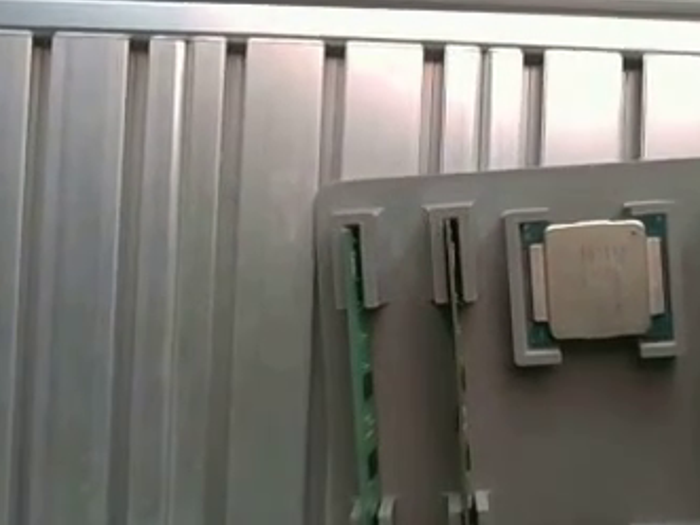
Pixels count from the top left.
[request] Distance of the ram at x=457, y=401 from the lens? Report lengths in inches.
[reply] approx. 12.6 in
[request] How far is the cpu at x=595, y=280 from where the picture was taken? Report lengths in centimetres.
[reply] approx. 30.4 cm
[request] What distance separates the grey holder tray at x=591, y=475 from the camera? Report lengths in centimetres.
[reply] approx. 31.8 cm
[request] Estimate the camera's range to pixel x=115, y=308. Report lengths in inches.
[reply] approx. 13.5 in
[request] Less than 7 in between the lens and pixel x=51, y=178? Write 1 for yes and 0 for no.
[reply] 0
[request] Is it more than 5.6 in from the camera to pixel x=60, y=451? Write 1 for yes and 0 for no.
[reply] 1
